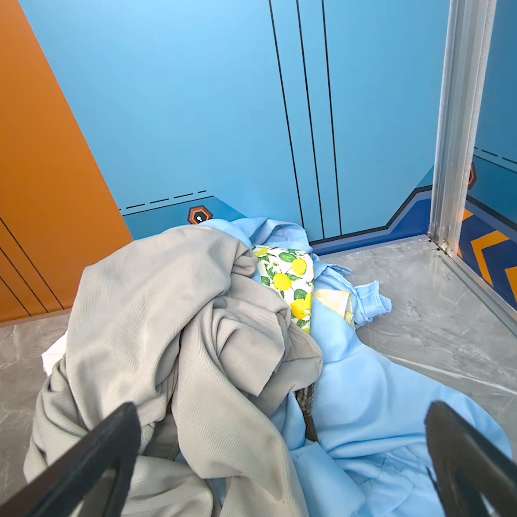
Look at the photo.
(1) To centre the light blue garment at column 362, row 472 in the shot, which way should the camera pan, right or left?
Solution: Right.
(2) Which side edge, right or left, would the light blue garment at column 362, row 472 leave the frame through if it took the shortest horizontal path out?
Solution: Right.
